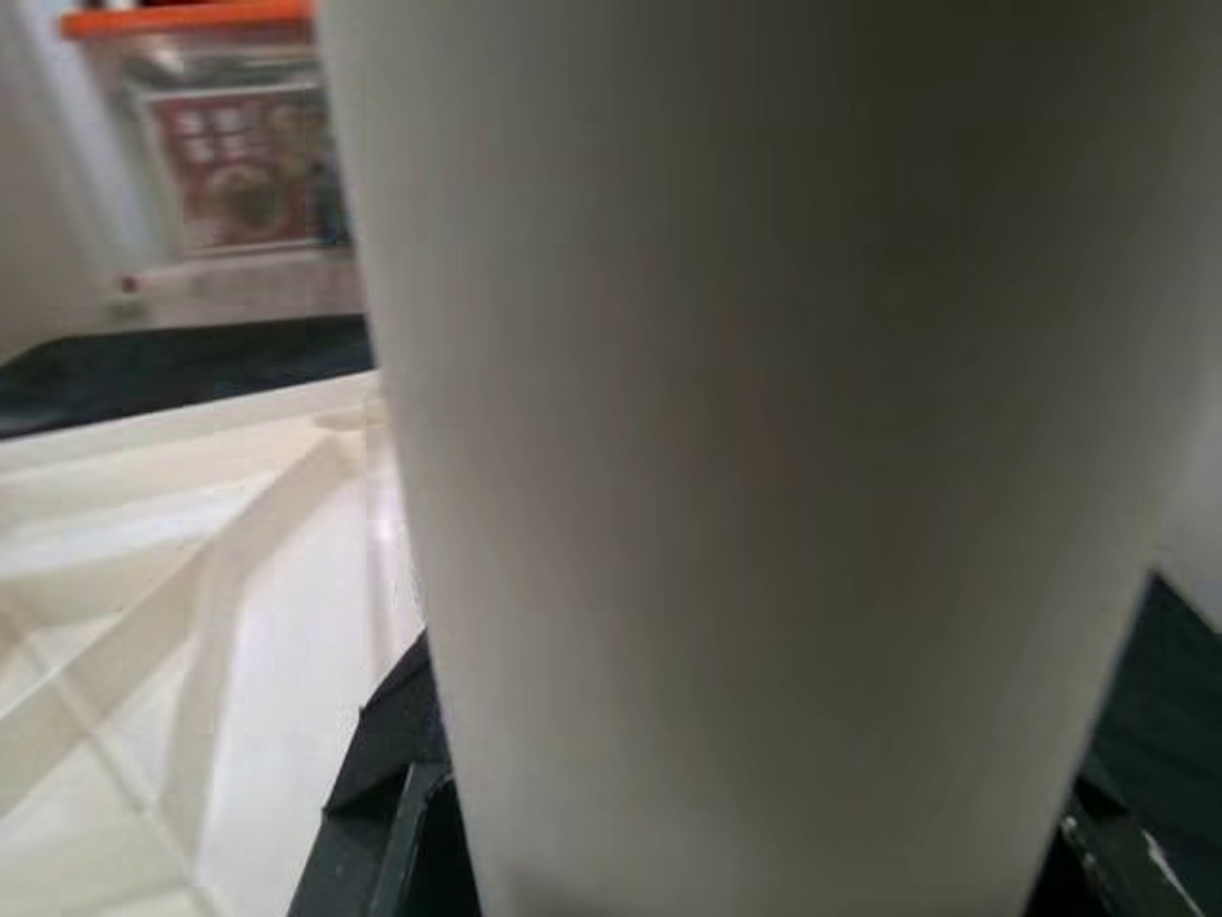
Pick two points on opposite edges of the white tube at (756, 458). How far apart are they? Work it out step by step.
Real size: about 5.3 cm
Edge pixels: (398, 458), (1186, 458)
Size in the image = 1186 - 398 = 788 px
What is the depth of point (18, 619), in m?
0.352
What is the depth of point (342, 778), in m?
0.069
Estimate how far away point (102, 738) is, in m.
0.284
